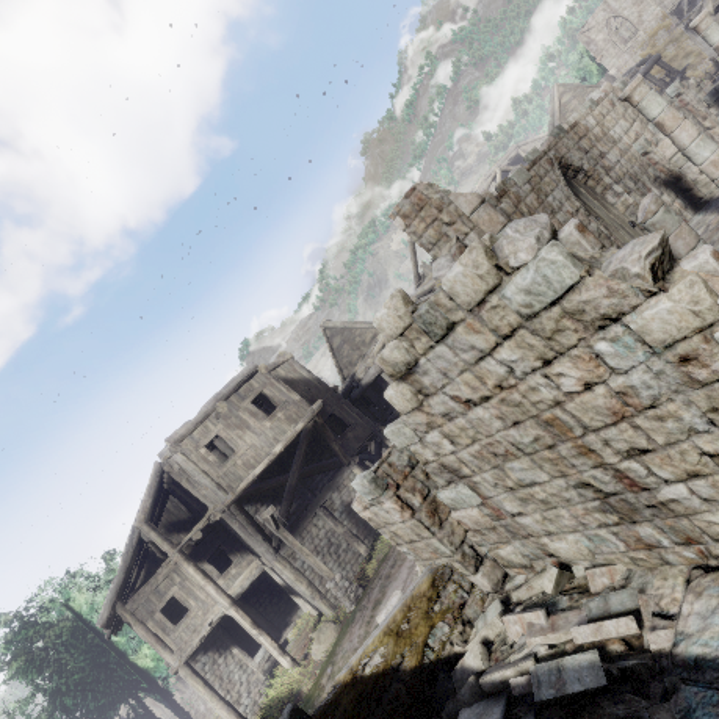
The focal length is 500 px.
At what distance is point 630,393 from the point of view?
414 cm

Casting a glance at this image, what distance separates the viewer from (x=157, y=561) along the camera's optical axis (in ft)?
81.7

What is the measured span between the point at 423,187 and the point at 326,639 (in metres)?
15.4

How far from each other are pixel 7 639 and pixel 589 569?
99.9ft

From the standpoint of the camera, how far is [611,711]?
438cm

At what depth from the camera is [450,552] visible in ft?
24.5

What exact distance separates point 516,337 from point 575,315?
0.65 metres

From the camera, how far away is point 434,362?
547 cm

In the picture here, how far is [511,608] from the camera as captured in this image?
6.76 m

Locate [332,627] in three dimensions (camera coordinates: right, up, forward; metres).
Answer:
(-0.88, -9.58, 17.79)

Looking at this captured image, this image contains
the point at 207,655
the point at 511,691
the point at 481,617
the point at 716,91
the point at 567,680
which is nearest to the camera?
the point at 567,680

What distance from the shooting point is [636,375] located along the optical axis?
13.1 feet

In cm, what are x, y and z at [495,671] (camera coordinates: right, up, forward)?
(156, -352, 545)

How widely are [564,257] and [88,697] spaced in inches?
1290

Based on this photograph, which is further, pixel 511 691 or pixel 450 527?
pixel 450 527

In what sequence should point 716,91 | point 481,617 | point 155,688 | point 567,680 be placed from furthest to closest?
point 155,688 → point 716,91 → point 481,617 → point 567,680

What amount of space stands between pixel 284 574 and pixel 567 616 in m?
16.1

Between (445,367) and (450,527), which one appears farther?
(450,527)

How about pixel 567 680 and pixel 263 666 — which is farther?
pixel 263 666

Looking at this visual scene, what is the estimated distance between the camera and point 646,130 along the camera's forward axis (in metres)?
15.9

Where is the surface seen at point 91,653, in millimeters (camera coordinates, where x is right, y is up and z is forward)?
(-14283, -15896, 27897)

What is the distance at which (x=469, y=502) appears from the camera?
6765 millimetres

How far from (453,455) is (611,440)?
2225 millimetres
